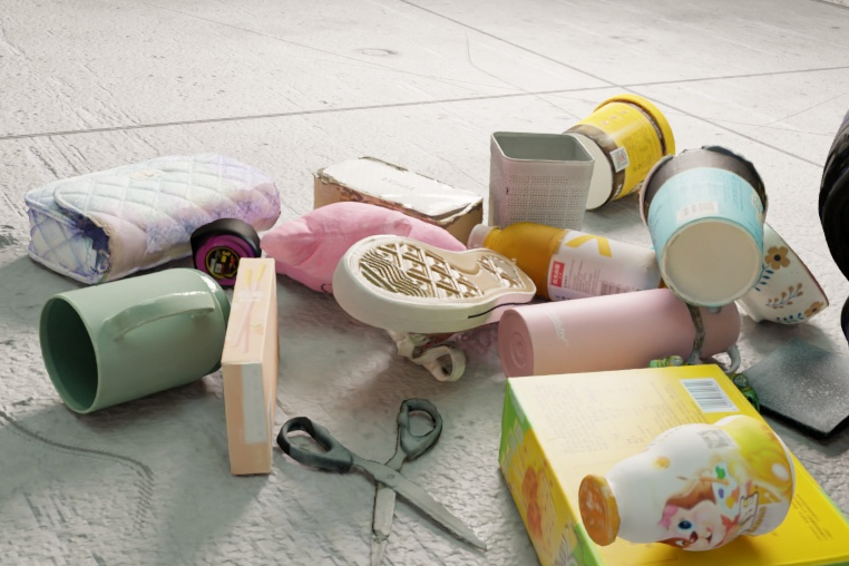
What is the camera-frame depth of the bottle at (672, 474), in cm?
51.8
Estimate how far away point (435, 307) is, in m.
0.753
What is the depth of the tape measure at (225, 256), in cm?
88.5
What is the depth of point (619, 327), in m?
0.782
